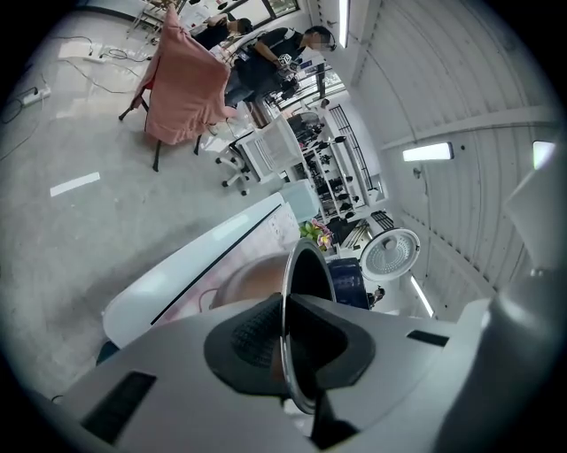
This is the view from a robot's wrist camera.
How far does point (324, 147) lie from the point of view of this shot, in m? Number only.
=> 2.826
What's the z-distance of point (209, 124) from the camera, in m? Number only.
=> 0.716
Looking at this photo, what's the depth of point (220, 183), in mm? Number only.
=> 1272
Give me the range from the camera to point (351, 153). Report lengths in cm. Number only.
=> 284.9
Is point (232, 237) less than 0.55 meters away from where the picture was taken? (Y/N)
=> Y
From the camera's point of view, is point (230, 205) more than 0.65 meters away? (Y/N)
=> Y
